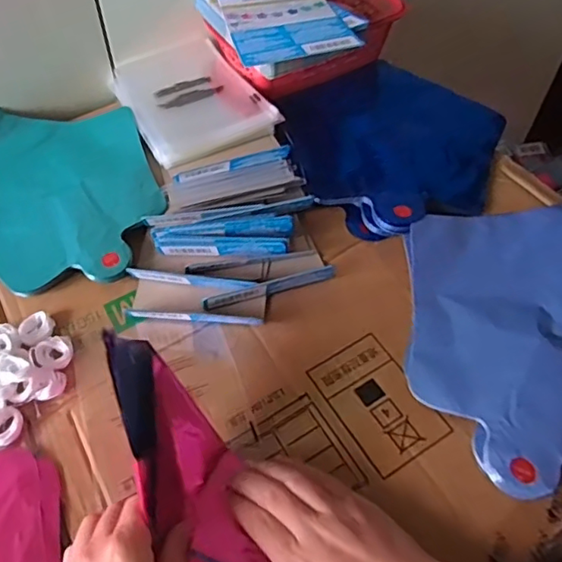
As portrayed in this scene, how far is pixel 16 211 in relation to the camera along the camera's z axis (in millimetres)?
537

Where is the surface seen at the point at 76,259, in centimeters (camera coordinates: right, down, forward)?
(-18.7, -2.0, 50.0)

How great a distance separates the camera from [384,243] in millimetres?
543

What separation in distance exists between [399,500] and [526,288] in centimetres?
21.0

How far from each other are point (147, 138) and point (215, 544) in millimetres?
380

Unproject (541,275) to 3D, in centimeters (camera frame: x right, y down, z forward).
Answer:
(21.7, -0.9, 52.3)

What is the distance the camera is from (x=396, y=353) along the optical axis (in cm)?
48.6

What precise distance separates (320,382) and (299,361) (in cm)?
2.3

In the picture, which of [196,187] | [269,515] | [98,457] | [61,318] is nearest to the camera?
[269,515]

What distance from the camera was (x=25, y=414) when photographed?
436 millimetres

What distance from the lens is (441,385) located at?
46.7cm

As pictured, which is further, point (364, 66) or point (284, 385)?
point (364, 66)

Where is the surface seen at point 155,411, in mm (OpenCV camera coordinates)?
(-85, 85, 387)

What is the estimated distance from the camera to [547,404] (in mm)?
455

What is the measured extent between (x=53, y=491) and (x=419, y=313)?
0.316 meters

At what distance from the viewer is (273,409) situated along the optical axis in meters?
0.455

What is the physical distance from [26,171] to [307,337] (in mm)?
342

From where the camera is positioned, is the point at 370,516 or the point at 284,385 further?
the point at 284,385

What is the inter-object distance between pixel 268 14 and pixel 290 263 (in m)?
0.280

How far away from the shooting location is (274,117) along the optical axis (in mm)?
590

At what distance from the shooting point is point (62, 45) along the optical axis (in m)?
0.636

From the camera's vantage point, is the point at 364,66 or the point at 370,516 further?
the point at 364,66

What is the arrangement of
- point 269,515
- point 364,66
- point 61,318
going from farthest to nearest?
point 364,66 > point 61,318 > point 269,515
